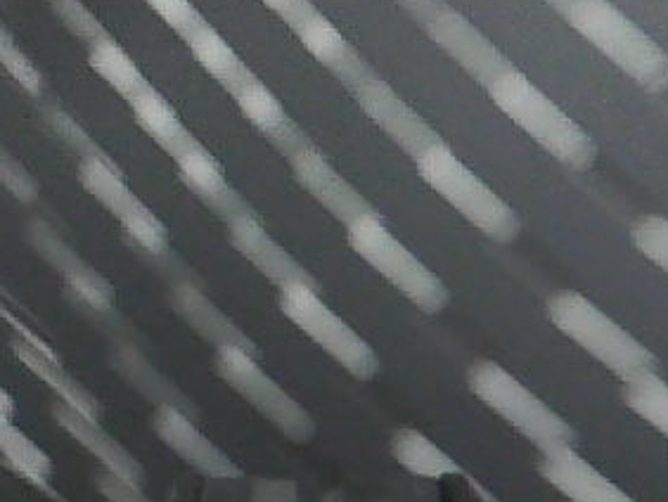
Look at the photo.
[request] What's the depth to pixel (586, 242), in m? Tell me briefly.
[reply] Relative to the camera, pixel (586, 242) sits at a depth of 0.180 meters.
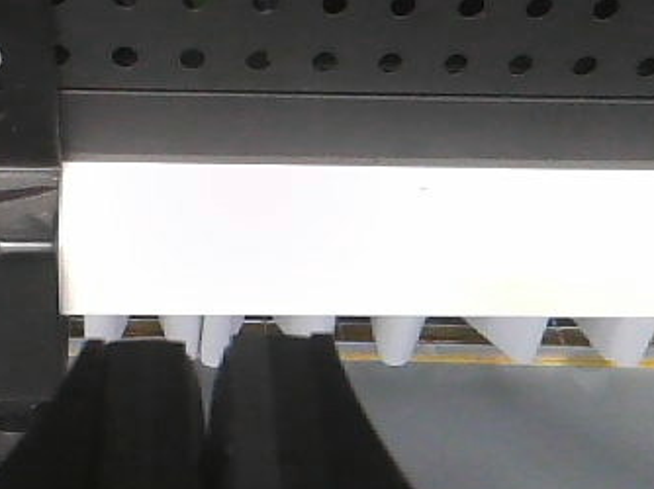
[request] What's the depth to pixel (355, 116), in m? Tell me briefly.
[reply] Relative to the camera, pixel (355, 116) sits at a depth of 0.249 meters.
